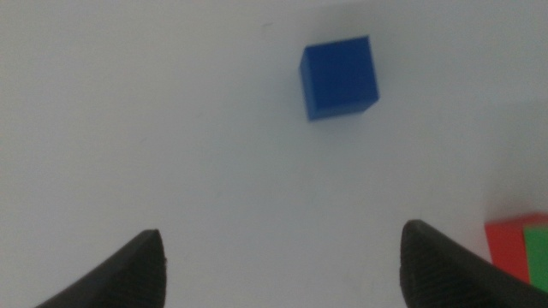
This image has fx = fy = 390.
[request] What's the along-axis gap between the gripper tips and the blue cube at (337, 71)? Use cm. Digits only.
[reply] 19.6
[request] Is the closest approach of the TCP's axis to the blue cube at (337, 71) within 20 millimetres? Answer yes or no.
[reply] no
